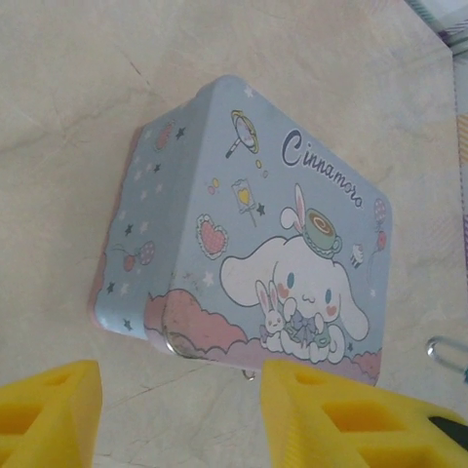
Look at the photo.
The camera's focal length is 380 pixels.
**In gripper-forward terms, how far away is the light-blue tin box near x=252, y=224 from the tips, in millimeters?**
93

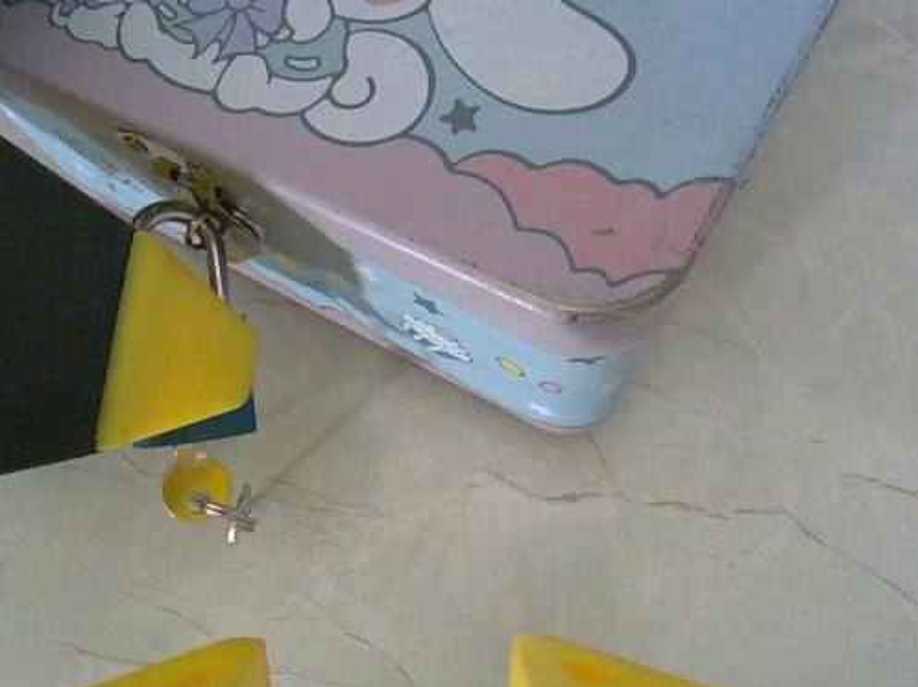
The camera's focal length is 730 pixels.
**In gripper-forward terms, how far away is the small dark-teal metal padlock near x=215, y=429 from the tips, in millimeters?**
58

